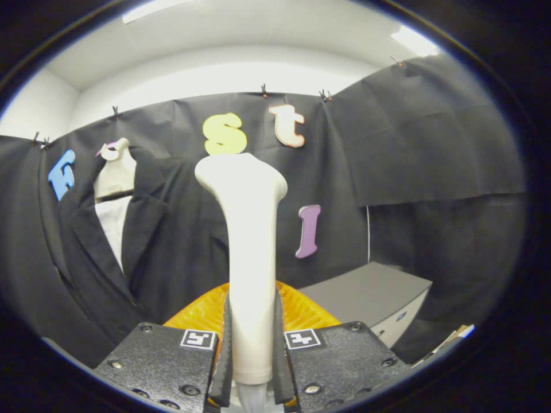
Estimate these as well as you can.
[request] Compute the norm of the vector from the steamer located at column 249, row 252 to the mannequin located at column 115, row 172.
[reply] From the steamer located at column 249, row 252 to the mannequin located at column 115, row 172 it is 327 mm.
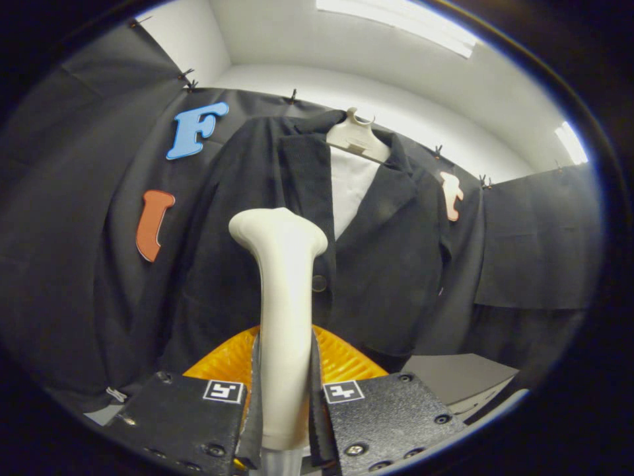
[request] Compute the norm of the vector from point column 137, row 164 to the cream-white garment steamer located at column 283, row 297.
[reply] From point column 137, row 164 to the cream-white garment steamer located at column 283, row 297 it is 803 mm.
